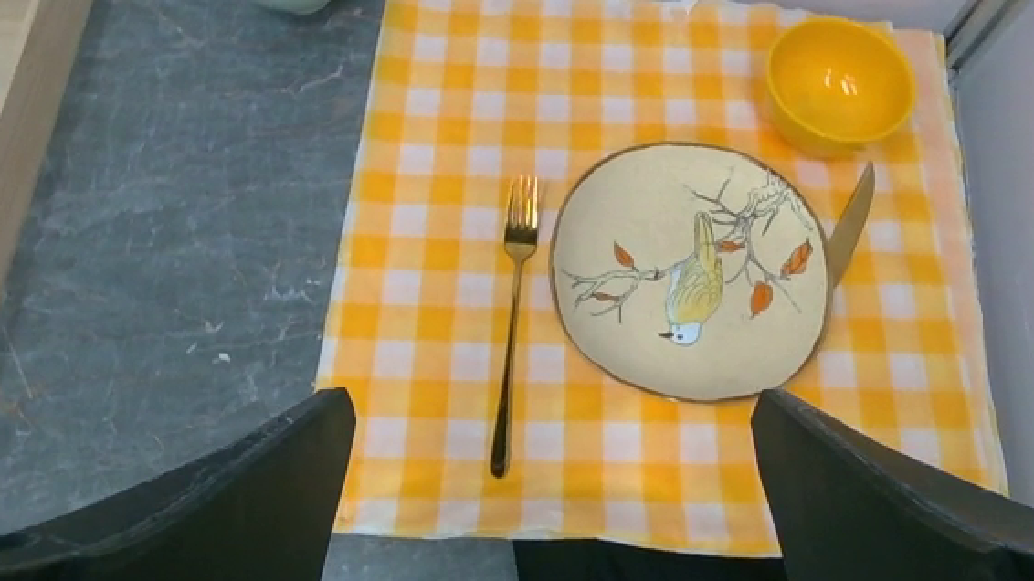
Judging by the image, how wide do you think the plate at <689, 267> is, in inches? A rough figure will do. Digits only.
8

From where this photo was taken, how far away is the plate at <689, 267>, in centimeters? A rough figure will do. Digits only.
51

